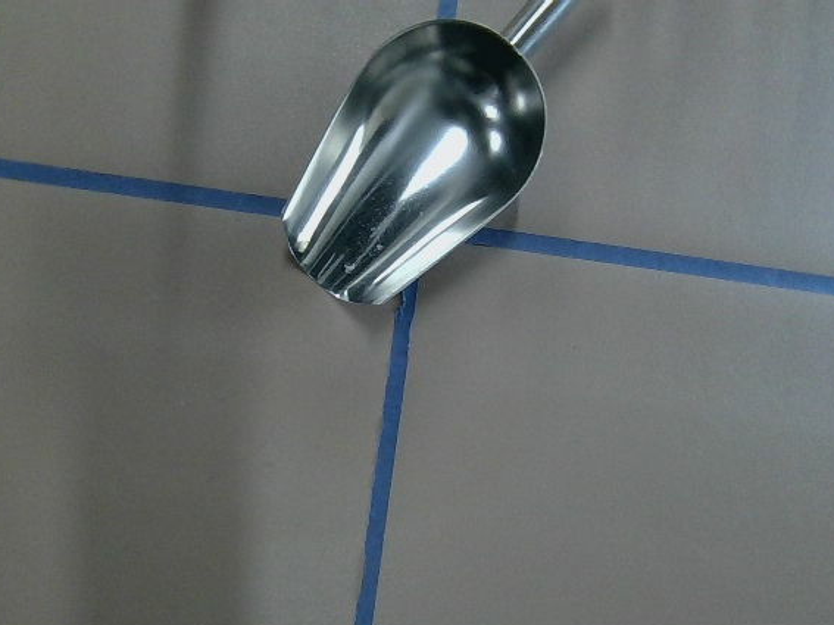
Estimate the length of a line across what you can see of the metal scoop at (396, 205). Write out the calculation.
Physical size ~ 14.9 cm
Edges: (341, 298), (499, 34)
Size in the image = sqrt((499 - 341)**2 + (298 - 34)**2) = 308 px
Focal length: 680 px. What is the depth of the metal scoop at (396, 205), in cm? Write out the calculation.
Depth = focal length * physical size / size in the image = 680 * 14.9 / 308 = 32.9 cm
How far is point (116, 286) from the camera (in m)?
0.364
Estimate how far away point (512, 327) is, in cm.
37.6
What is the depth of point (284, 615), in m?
0.374
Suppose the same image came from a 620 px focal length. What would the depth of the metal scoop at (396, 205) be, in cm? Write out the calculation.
Depth = focal length * physical size / size in the image = 620 * 14.9 / 308 = 30.0 cm
